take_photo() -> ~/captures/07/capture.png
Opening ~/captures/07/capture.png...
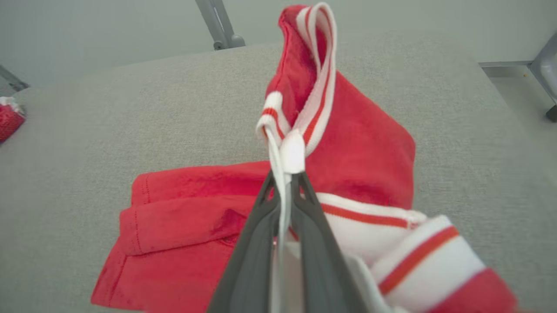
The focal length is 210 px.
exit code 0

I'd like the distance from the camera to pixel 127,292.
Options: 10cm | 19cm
19cm
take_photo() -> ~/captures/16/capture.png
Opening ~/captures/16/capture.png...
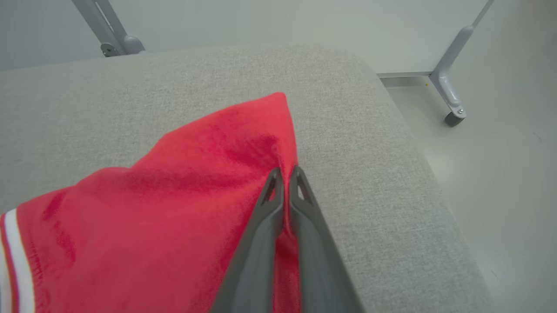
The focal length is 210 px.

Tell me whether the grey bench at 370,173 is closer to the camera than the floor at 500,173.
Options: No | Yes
Yes
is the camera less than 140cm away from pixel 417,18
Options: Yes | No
Yes
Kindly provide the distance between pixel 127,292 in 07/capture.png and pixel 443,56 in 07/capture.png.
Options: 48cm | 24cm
48cm
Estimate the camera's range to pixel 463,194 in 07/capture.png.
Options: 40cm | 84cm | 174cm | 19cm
19cm
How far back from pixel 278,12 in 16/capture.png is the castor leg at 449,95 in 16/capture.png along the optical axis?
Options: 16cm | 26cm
16cm
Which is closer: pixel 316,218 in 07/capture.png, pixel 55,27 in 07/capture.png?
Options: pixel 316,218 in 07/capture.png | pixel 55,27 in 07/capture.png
pixel 316,218 in 07/capture.png
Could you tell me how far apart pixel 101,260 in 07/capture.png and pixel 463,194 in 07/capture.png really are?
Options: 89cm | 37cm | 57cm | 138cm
37cm
